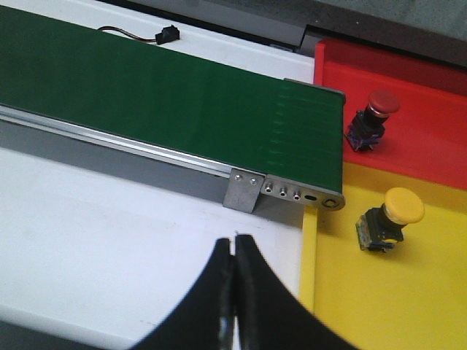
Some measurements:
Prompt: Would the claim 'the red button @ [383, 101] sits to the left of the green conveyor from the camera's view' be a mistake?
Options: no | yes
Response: yes

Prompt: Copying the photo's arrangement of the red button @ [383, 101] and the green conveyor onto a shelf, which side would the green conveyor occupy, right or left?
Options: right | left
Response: left

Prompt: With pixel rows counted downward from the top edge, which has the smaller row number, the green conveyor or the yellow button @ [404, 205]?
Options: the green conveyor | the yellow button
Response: the green conveyor

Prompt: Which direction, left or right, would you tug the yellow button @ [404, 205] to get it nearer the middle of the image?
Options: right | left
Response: left

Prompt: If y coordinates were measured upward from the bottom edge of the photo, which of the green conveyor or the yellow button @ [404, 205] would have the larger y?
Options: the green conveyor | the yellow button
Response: the green conveyor

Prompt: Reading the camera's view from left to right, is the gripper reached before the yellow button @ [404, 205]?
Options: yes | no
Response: yes

